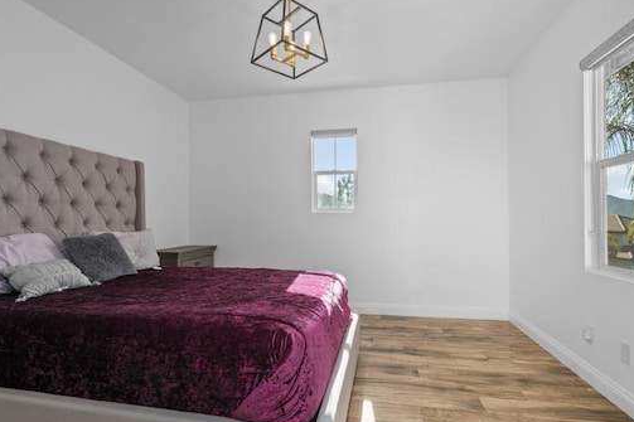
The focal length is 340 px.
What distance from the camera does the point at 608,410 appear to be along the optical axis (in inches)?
66.9

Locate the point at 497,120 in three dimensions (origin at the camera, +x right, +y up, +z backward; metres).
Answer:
(1.75, 0.87, -3.37)

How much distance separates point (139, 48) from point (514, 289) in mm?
3837

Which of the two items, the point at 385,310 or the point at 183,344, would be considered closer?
the point at 183,344

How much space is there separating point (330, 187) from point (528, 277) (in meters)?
2.00

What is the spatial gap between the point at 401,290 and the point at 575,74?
2.24m

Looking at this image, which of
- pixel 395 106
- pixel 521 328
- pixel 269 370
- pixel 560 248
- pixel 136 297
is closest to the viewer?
pixel 269 370

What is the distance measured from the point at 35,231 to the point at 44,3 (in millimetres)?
1415

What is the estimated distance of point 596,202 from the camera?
206cm

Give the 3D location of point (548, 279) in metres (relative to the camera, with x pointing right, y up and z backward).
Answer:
(1.73, -0.51, -2.54)

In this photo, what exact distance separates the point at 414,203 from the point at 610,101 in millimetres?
1737

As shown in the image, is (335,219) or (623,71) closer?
(623,71)

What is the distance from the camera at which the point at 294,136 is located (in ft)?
12.3

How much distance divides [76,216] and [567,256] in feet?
11.0

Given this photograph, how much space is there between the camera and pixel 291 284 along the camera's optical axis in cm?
188

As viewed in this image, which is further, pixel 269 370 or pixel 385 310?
pixel 385 310

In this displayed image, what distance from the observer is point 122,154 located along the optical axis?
2.96 m

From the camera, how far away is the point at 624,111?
1893 mm

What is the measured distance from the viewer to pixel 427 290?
344 cm

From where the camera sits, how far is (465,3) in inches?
87.2

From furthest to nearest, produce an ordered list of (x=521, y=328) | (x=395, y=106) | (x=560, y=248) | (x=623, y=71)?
(x=395, y=106)
(x=521, y=328)
(x=560, y=248)
(x=623, y=71)

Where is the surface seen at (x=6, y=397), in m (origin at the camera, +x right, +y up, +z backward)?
(-1.13, -0.68, -1.24)

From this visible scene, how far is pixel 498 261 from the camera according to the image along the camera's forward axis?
3.34 meters
